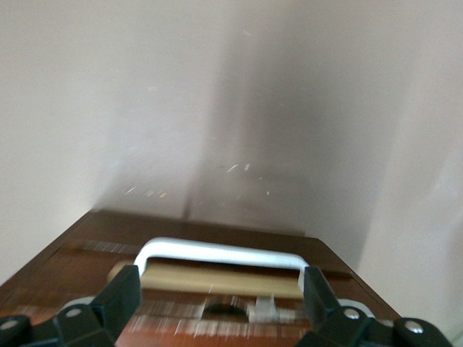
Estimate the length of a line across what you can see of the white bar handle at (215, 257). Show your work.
Real size ≈ 15.8 cm
Opposite edges: (137, 257), (302, 258)
Apparent size = sqrt((302 - 137)^2 + (258 - 257)^2) = 165 px
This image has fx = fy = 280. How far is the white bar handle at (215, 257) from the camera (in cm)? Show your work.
Depth = focal length * real size / apparent size = 280 * 15.8 / 165 = 26.8 cm
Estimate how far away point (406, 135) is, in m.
0.42
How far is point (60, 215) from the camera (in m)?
0.38
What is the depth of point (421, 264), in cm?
47.7
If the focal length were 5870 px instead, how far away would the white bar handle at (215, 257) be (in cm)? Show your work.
Depth = focal length * real size / apparent size = 5870 * 15.8 / 165 = 562.1 cm
